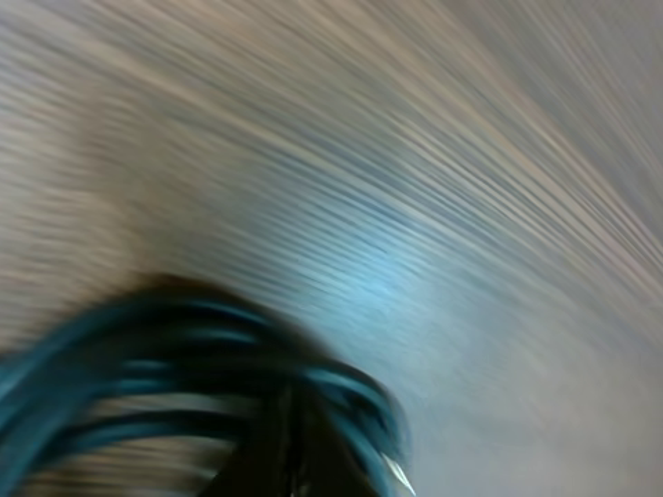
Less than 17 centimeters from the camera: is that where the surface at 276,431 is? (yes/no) yes
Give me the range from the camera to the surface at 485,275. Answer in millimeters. Somewhere near 148 millimeters.
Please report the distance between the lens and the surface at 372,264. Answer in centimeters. That's 12.1 centimeters.
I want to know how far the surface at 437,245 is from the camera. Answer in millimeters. Its depth is about 131 millimeters.
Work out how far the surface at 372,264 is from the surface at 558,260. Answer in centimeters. 8.7 centimeters
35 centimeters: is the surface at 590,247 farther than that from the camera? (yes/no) no
